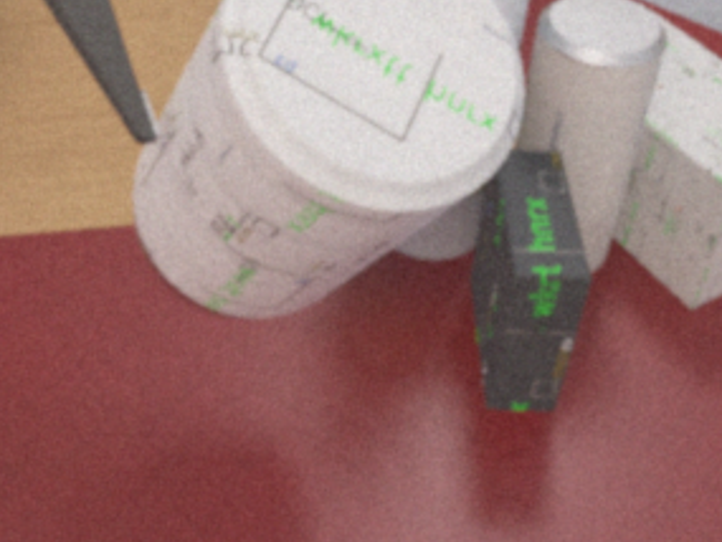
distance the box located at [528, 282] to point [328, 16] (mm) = 169
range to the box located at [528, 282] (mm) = 405
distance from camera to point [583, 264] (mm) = 408
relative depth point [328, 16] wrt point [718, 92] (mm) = -234
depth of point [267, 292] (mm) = 342
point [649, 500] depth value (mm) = 441
